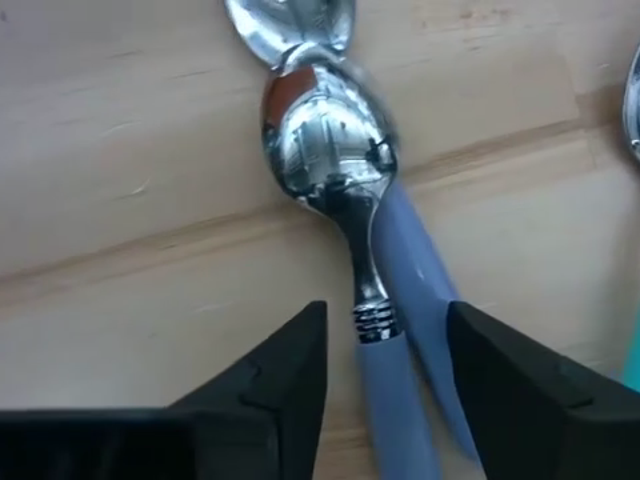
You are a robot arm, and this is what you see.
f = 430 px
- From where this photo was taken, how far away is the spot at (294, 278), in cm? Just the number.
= 12.1
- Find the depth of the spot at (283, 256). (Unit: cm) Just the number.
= 12.2
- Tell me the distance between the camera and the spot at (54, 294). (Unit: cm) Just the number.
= 12.4
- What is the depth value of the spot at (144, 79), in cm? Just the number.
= 12.6
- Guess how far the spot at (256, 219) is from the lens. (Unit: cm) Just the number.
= 12.3
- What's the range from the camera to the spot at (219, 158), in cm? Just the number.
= 12.4
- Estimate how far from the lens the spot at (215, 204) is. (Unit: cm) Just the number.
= 12.4
